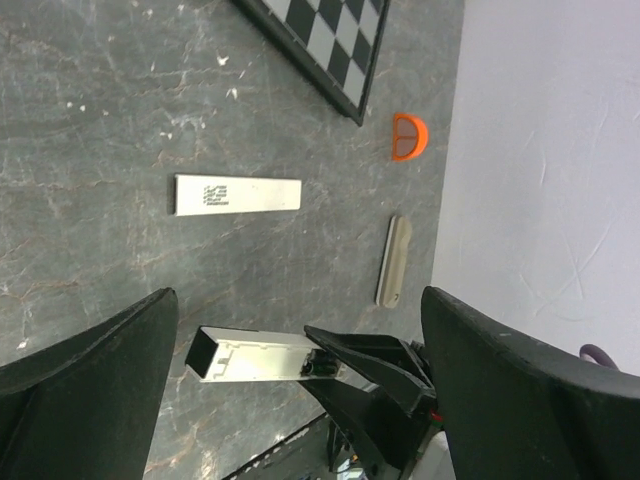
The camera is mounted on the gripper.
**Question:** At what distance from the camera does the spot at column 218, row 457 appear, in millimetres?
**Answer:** 370

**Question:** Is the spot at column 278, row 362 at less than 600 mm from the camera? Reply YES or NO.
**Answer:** YES

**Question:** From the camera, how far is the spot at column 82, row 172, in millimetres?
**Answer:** 238

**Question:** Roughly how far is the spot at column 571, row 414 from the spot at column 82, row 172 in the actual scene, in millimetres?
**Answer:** 252

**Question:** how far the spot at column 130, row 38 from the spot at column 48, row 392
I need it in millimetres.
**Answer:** 242

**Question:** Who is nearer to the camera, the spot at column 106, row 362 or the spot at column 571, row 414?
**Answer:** spot at column 571, row 414

